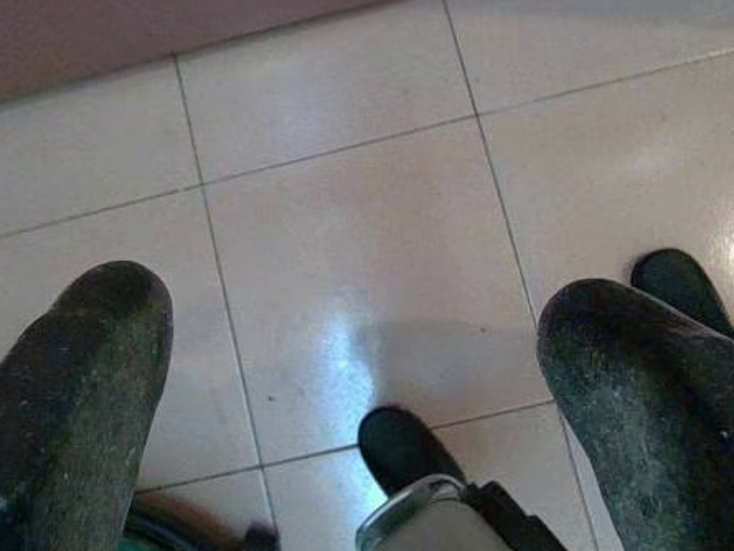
Operator: Quick sanity check: the beige floor tiles seen at column 342, row 230 more than 0.4 metres out from the camera? Return a boolean.
Robot: True
Operator: Depth of the point at column 287, row 208 from the viewer, in m? No need to be exact.
Robot: 0.67 metres
Operator: Depth of the point at column 203, row 372 from the viewer, in m? No need to be exact.
Robot: 0.66 metres
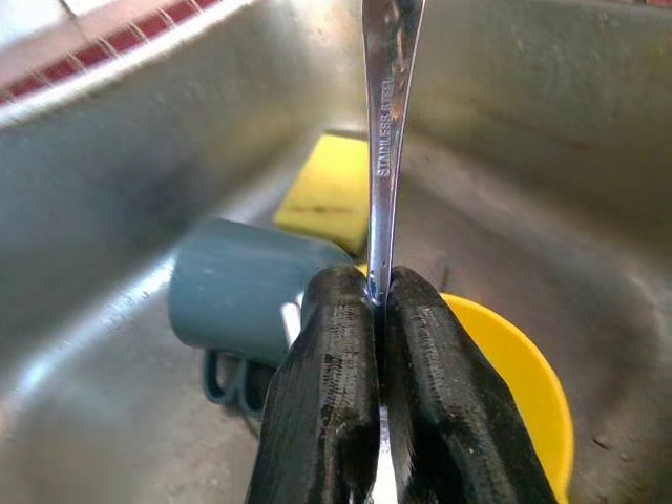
Operator: Quick sanity check: the point at column 268, row 61 more than 0.2 metres out from the camera? Return a boolean.
Robot: True
Operator: Depth of the metal utensil seen at column 391, row 114 from the viewer, in m? No need to be exact.
Robot: 0.08 metres
Operator: Depth of the grey-blue mug seen at column 247, row 295 from the viewer, in m? No need to be exact.
Robot: 0.22 metres
